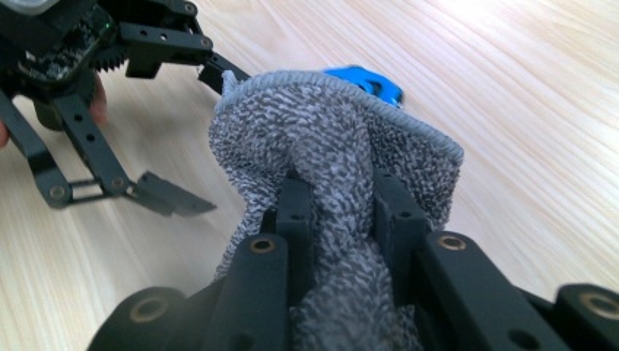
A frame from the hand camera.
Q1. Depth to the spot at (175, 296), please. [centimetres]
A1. About 5.9 centimetres

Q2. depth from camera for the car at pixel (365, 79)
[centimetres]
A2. About 20.5 centimetres

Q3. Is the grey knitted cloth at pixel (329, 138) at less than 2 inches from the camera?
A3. No

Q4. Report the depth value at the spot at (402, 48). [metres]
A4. About 0.240 metres

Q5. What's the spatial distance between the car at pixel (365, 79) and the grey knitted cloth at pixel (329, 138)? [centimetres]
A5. About 13.4 centimetres

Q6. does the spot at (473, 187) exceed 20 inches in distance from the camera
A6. No

